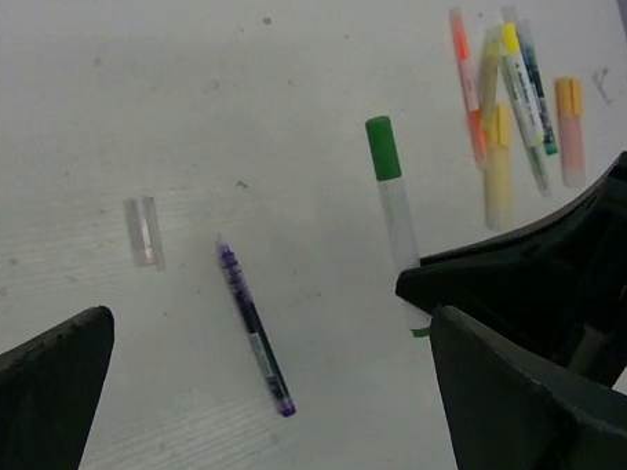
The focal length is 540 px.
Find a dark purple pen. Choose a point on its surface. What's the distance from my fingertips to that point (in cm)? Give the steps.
Where the fingertips would meet: pixel (277, 312), depth: about 14.8 cm
Dark purple pen: pixel (230, 266), depth: about 33.5 cm
Forward = object depth - fingertip depth = 33.5 - 14.8 = 18.7 cm
Right of the fingertips: about -4.0 cm
Down from the fingertips: about 0.3 cm
Total distance = sqrt(forward^2 + right^2 + down^2) = sqrt(18.7^2 + (-4.0)^2 + 0.3^2) = 19.1 cm
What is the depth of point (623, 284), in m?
0.192
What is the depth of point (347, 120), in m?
0.412
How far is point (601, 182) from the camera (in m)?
0.209
